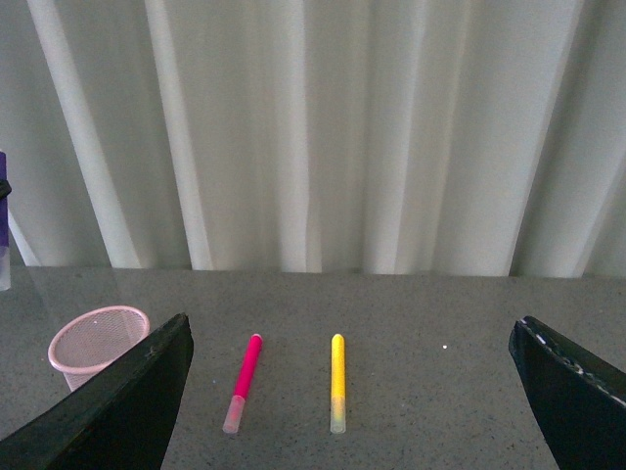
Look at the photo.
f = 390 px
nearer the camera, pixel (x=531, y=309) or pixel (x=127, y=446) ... pixel (x=127, y=446)
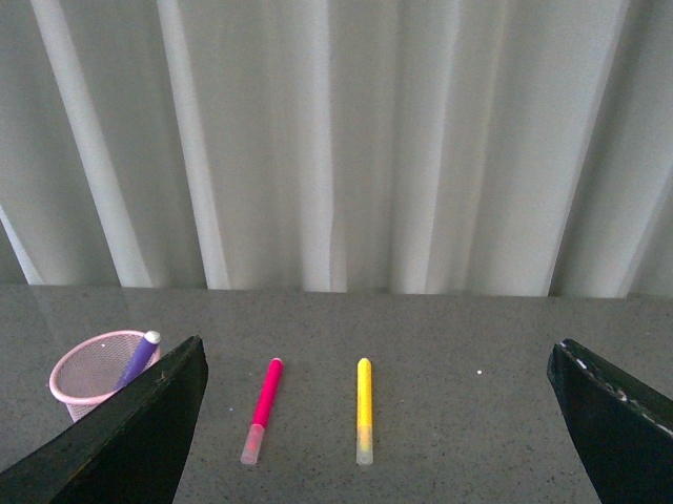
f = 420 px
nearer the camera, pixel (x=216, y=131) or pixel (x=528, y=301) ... pixel (x=216, y=131)
